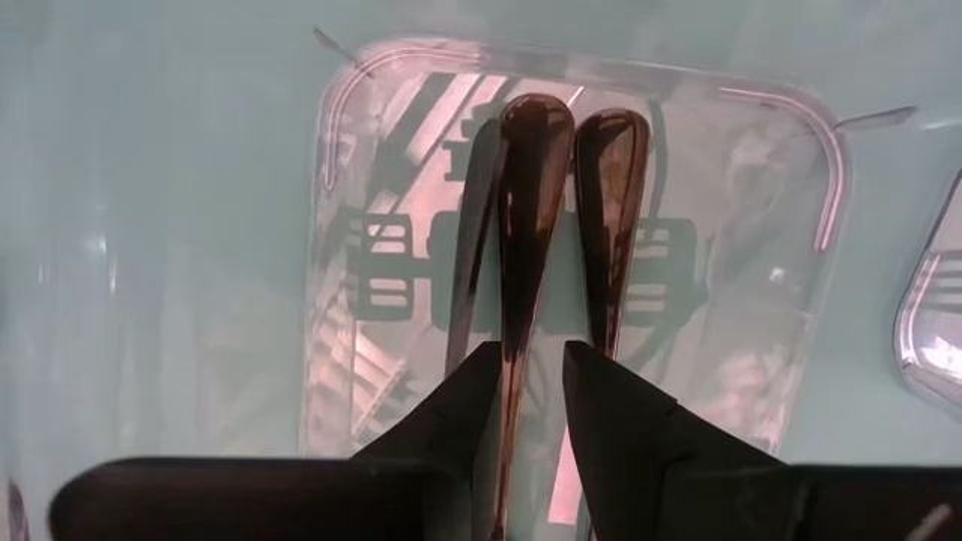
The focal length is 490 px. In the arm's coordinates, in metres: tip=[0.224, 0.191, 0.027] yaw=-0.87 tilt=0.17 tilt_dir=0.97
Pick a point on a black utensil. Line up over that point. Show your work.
Black utensil: pixel (519, 226)
Going straight down, the gripper lands at: (525, 322)
Offset right in the picture ≈ -0.002 m
Offset up in the picture ≈ 0.027 m
Picture right, in the arm's axes = (cos(yaw), sin(yaw)) = (cos(-0.87), sin(-0.87)) = (0.645, -0.764)
Picture up, in the arm's axes = (-sin(yaw), cos(yaw)) = (0.764, 0.645)
Move = offset right · picture right + offset up · picture up = -0.002 · (0.645, -0.764) + 0.027 · (0.764, 0.645) = (0.019, 0.019) m
New position = tip + move = (0.224, 0.191) + (0.019, 0.019) = (0.243, 0.210) m
Distance to move = √(0.019² + 0.019²) = 0.027 m
Lined up to begin with (within 0.02 m)? 0.027 ≥ 0.02, so no
